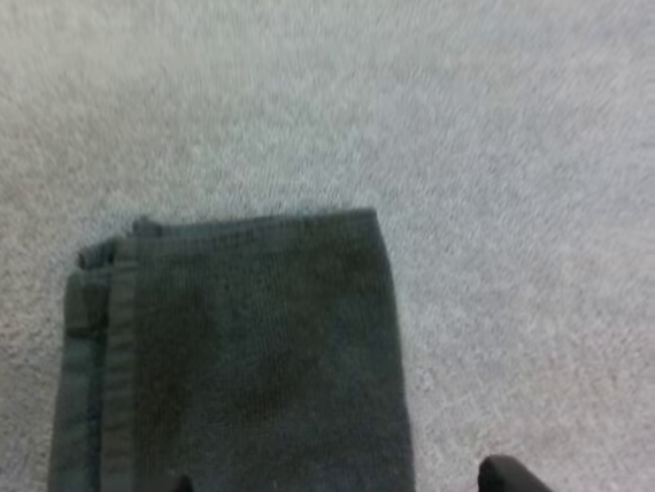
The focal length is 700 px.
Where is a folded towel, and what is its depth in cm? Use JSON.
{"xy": [243, 362], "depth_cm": 28.3}
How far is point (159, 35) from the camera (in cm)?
32.6
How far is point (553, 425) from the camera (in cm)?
31.3
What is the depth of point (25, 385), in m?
0.292
